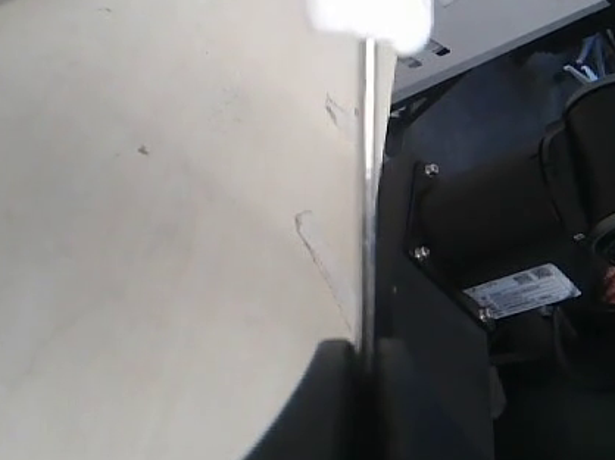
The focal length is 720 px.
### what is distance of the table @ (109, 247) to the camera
29.3 cm

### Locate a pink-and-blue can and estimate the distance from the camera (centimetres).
pink-and-blue can not found

